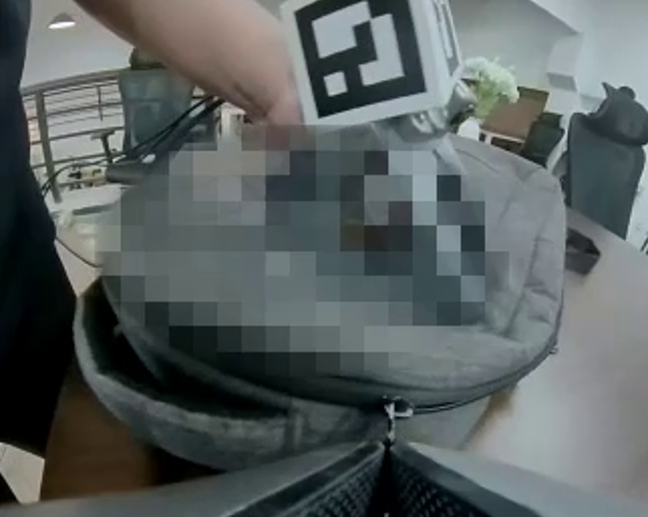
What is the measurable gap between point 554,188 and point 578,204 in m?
0.727

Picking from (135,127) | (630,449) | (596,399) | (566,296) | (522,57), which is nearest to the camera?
(630,449)

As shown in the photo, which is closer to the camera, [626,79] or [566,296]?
[566,296]

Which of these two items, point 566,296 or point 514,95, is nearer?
point 566,296

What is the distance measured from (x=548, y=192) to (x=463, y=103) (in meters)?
0.220

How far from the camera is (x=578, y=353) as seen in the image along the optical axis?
180mm

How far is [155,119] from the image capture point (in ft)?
5.768

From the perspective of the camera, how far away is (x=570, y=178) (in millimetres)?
748

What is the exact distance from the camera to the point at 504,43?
10.083ft

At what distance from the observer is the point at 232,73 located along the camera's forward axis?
16.6 centimetres

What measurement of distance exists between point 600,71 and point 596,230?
3.229 metres

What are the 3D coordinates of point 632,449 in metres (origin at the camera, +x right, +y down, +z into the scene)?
(0.185, 0.115, 0.103)

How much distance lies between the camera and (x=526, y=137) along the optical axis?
10.118 feet

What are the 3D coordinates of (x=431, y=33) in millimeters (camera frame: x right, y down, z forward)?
(35, -84, 95)

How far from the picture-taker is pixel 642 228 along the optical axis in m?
1.863

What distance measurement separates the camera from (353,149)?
5.55 inches

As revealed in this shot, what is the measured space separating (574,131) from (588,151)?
0.094 metres

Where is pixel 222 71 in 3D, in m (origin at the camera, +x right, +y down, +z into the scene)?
(-0.061, -0.108, 0.166)

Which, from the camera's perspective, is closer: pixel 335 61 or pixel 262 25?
pixel 335 61

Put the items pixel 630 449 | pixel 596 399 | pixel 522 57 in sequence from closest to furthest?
pixel 630 449 → pixel 596 399 → pixel 522 57

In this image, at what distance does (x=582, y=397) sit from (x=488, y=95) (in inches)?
29.44

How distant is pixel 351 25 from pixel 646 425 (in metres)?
0.291

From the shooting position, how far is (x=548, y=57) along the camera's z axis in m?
2.535
